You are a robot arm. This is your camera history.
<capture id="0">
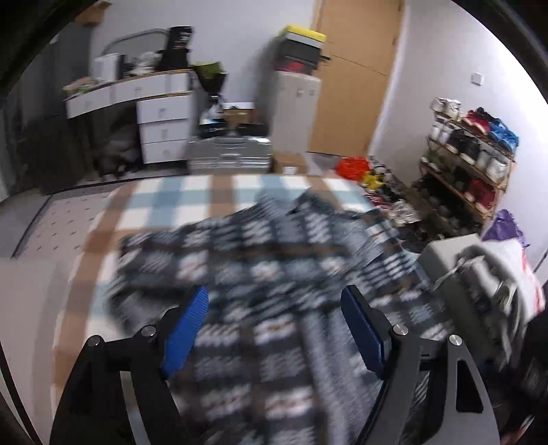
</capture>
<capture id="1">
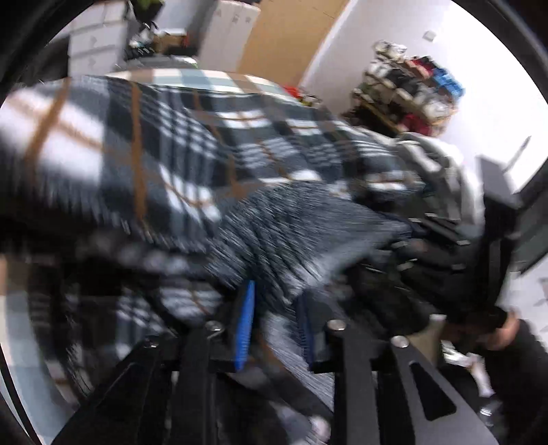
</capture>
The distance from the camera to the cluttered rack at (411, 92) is 90 centimetres.
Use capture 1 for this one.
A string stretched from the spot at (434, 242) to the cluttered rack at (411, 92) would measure 140 centimetres.
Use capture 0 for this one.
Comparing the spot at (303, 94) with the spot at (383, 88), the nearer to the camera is the spot at (303, 94).
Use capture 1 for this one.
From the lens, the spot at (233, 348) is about 7 centimetres away.
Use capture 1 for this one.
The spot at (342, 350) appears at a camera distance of 6 centimetres.
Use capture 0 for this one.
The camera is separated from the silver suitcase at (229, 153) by 117 centimetres.
